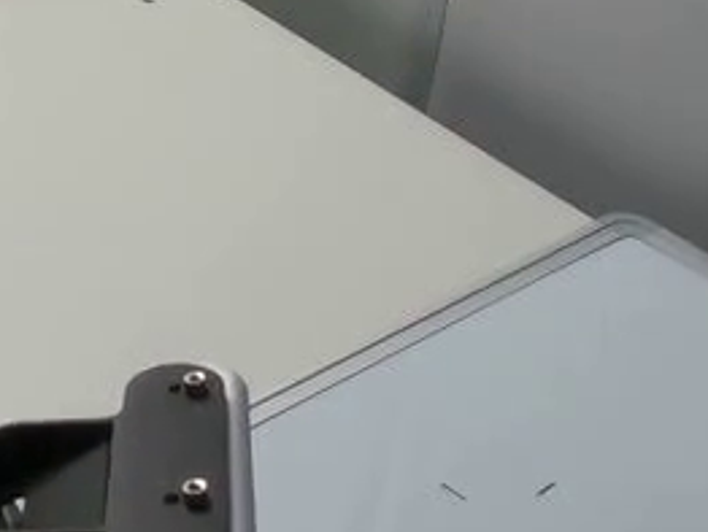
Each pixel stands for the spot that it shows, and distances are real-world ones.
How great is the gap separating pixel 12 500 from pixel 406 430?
37.3 centimetres

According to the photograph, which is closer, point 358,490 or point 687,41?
point 358,490

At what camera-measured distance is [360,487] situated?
0.696 m

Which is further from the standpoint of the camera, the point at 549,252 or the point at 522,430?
the point at 549,252

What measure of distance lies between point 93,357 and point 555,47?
0.355 m

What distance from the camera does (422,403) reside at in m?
0.747

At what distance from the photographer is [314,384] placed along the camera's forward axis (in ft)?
2.458

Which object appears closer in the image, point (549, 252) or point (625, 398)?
point (625, 398)

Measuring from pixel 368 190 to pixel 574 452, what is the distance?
223 millimetres

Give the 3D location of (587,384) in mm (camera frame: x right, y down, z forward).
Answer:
(107, 55, 776)

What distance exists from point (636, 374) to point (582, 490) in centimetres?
9.2

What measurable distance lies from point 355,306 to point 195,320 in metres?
0.081

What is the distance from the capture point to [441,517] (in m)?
0.688

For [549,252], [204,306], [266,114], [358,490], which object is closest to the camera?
[358,490]

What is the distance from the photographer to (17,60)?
965 mm

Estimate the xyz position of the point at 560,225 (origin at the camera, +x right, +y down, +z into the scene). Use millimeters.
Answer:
(109, -21, 898)

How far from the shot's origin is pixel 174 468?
1.200 feet

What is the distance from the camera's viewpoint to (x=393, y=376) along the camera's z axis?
2.495ft

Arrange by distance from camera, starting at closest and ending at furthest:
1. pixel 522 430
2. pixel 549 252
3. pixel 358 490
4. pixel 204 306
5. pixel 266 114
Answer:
1. pixel 358 490
2. pixel 522 430
3. pixel 204 306
4. pixel 549 252
5. pixel 266 114

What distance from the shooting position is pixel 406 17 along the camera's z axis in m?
1.042

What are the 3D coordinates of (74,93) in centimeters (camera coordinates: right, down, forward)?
(-16.1, -10.0, 94.2)

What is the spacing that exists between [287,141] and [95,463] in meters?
0.565

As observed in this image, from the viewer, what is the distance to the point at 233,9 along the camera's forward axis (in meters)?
1.055
